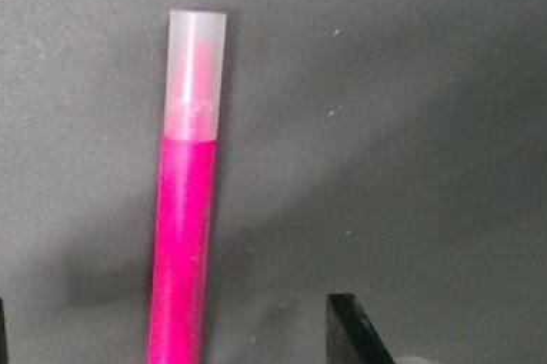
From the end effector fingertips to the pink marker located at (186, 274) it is 1.9 centimeters.
